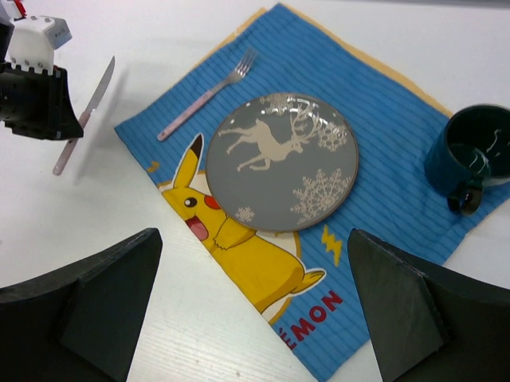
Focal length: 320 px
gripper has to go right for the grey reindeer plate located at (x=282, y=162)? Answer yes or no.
Yes.

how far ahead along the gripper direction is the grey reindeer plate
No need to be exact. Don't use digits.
Two hundred forty-two millimetres.

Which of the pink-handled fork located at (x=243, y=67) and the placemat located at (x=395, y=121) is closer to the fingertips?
The placemat.

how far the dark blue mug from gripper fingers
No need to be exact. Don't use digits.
Three hundred seventy-nine millimetres.

